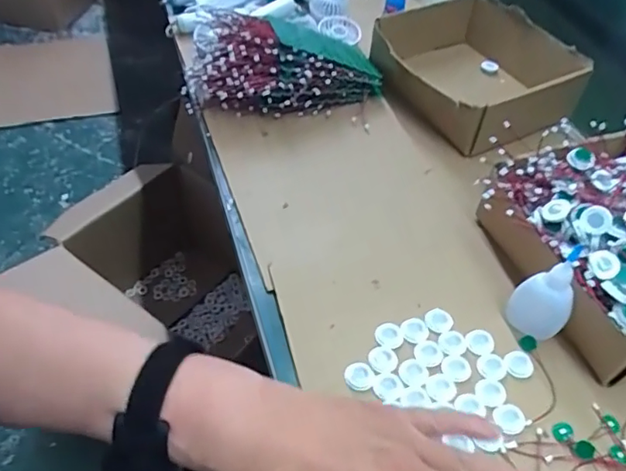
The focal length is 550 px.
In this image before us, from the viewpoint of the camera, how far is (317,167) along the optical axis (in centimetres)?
60.3

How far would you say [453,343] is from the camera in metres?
0.460

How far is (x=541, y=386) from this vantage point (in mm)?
441

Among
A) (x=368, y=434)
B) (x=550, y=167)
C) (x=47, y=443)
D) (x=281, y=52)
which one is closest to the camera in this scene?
(x=368, y=434)

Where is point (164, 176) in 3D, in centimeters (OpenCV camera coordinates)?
(-32.3, -12.8, 119.4)

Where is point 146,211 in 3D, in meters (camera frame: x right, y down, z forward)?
(-0.369, -0.053, 1.218)

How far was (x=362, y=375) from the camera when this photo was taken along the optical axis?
0.434 m

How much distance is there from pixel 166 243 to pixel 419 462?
1095 mm

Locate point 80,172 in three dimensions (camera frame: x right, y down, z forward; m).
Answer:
(-0.666, -0.180, 1.576)

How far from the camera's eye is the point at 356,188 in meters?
0.603

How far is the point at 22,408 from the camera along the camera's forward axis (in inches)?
12.84

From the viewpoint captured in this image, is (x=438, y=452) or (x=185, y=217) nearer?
(x=438, y=452)

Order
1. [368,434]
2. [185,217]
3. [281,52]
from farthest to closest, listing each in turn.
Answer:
[185,217] > [281,52] > [368,434]

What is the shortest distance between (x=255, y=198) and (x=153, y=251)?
860 mm

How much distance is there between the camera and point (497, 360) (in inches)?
17.77

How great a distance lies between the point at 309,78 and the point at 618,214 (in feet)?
1.157

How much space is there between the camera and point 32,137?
1.677 meters

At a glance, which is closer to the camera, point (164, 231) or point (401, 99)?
point (401, 99)

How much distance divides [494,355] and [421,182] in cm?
22.8

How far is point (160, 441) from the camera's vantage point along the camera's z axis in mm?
327

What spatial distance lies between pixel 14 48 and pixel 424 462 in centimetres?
215.5

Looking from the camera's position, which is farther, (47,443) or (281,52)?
(47,443)

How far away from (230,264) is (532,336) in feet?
3.435
